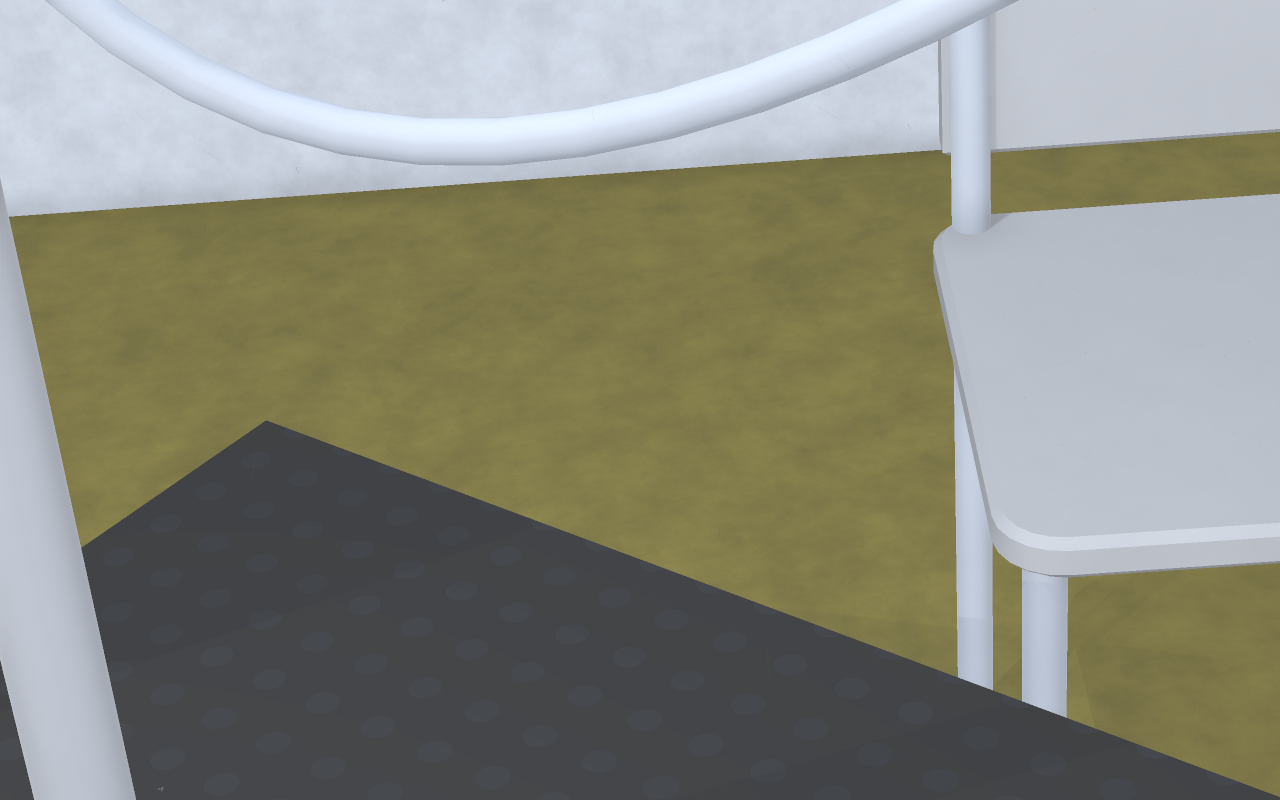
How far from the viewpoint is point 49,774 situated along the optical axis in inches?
30.11

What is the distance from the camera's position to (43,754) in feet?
2.50

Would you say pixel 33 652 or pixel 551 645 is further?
pixel 551 645

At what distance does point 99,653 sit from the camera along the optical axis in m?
0.76

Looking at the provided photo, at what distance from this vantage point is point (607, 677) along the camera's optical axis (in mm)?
937

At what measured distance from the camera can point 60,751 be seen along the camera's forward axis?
0.76 metres

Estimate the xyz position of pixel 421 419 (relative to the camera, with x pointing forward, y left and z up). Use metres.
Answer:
(2.702, 0.212, -0.019)

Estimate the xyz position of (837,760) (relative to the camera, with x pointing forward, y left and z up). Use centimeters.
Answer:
(89.2, -6.3, -11.6)

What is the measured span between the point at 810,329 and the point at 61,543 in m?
2.09

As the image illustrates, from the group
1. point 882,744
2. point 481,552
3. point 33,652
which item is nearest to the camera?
point 33,652

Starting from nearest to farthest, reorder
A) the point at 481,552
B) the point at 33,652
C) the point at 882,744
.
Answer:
the point at 33,652, the point at 882,744, the point at 481,552

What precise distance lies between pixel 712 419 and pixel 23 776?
177.4 centimetres

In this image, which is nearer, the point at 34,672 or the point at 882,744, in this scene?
the point at 34,672

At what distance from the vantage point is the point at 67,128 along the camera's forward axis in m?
3.07

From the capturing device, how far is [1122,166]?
9.968ft

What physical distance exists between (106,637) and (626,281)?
194.4 centimetres

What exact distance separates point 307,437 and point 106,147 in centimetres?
207.7

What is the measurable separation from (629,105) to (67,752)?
27.6cm

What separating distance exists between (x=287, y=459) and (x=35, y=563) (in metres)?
0.34

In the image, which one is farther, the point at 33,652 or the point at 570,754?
the point at 570,754

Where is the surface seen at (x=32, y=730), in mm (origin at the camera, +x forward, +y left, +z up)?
(758, 165, -90)

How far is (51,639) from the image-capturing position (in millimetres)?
740

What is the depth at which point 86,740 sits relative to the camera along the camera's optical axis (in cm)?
76.1
